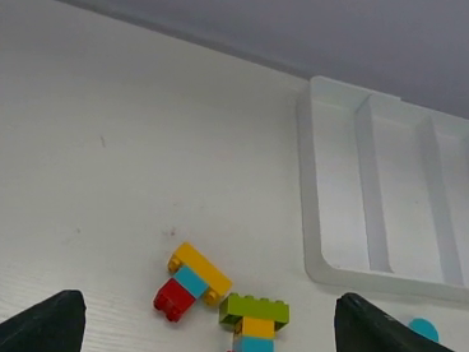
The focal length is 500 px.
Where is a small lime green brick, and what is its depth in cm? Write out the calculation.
Location: (236, 308)
Edge pixels: (219, 308), (288, 314)
Size in pixels = √((288 - 219)² + (314 - 308)²) = 69 px
Actual size ≈ 6.7 cm
Distance = focal length · actual size / size in pixels = 500 · 6.7 / 69 = 48.6 cm
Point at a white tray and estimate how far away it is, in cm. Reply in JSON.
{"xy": [426, 208], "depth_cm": 63.8}
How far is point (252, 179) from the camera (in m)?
0.583
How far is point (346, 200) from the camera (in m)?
0.606
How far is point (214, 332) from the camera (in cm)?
48.8
